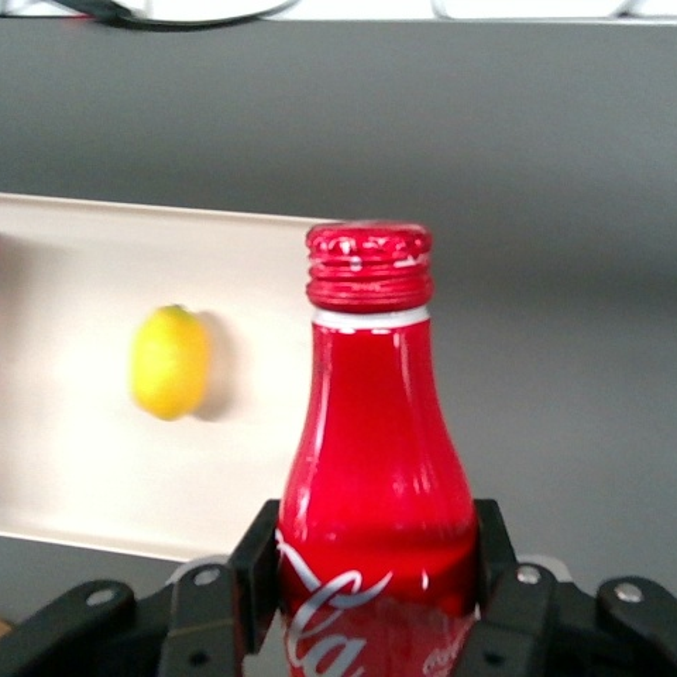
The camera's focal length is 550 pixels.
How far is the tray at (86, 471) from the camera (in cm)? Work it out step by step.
Actual span ≈ 26.9 cm
Opposite edges: (109, 549), (136, 205)
Span in the image = √((136 − 109)² + (549 − 205)²) = 345 px
Depth = focal length × actual span ÷ span in the image = 550 × 26.9 ÷ 345 = 42.9 cm
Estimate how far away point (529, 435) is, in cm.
39.3
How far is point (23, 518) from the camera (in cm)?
42.7
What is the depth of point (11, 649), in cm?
9.0
